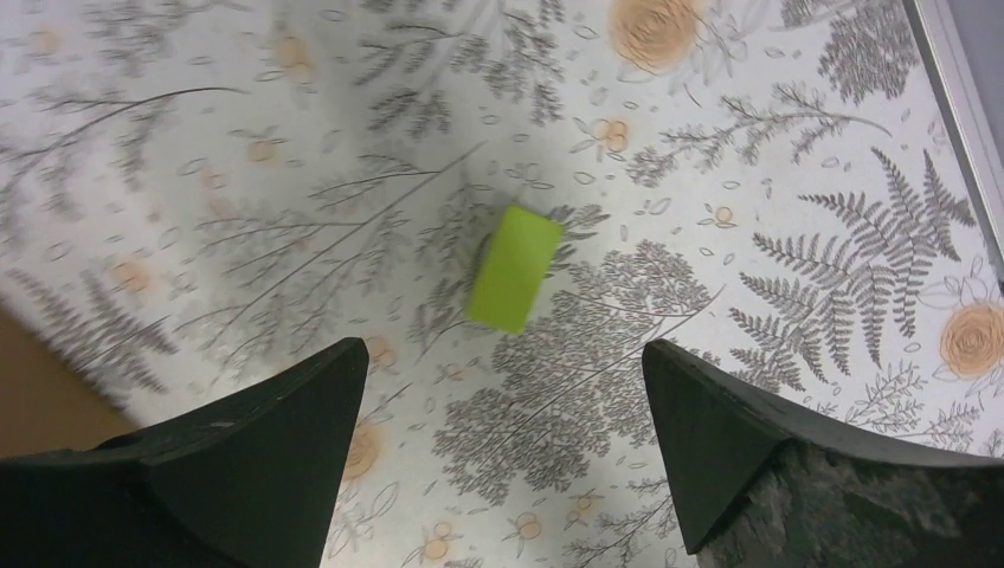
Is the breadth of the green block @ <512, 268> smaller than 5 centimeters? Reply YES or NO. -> YES.
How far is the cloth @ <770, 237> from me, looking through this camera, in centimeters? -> About 24.9 centimeters.
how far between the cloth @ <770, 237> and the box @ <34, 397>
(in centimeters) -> About 32.4 centimeters.
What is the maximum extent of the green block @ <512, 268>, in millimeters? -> About 50 millimeters.
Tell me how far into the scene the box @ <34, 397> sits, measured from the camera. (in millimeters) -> About 197 millimeters.
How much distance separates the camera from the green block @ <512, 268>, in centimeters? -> About 21.1 centimeters.
